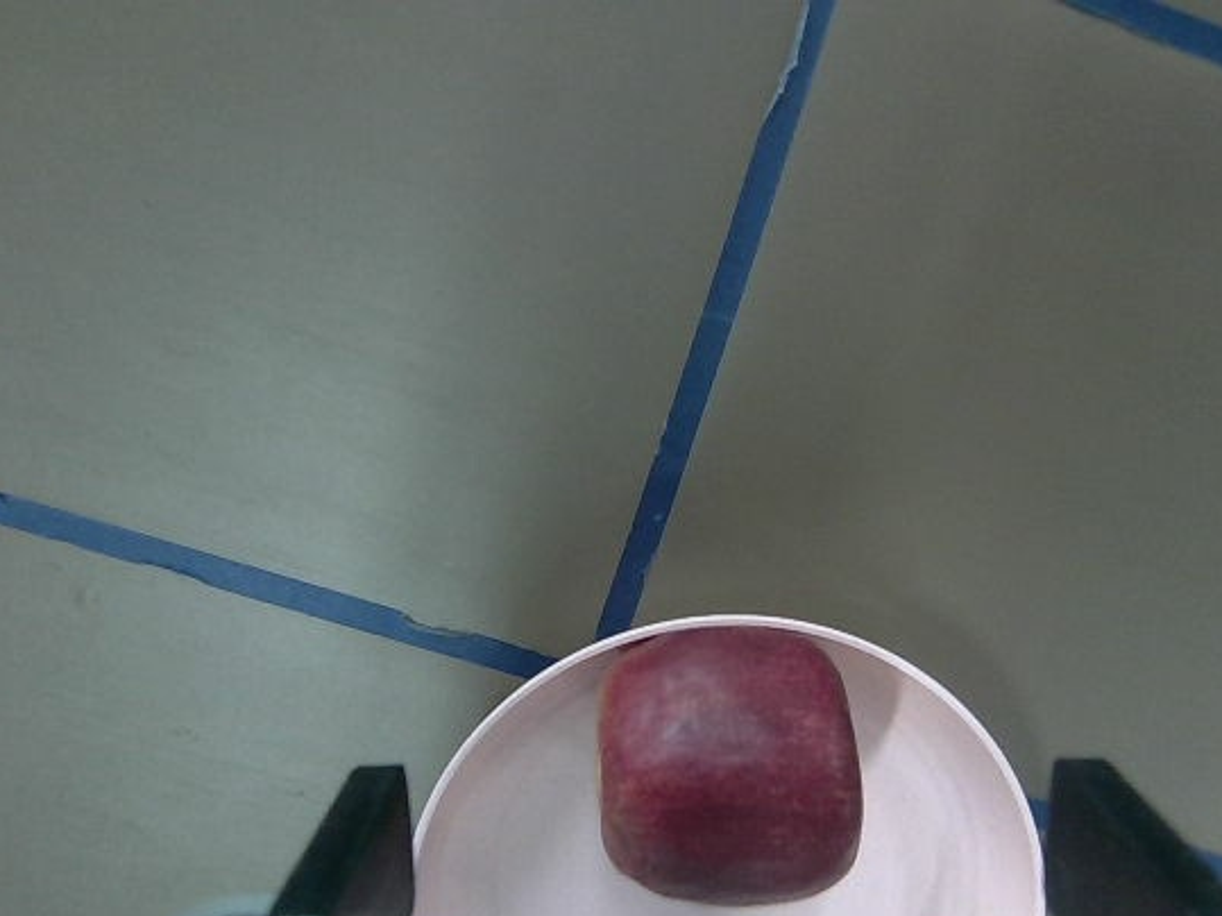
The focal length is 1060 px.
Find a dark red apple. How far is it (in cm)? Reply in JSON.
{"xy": [728, 742], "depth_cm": 26.4}
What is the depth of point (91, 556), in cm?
32.5
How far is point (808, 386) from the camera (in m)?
0.32
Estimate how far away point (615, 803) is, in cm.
27.0
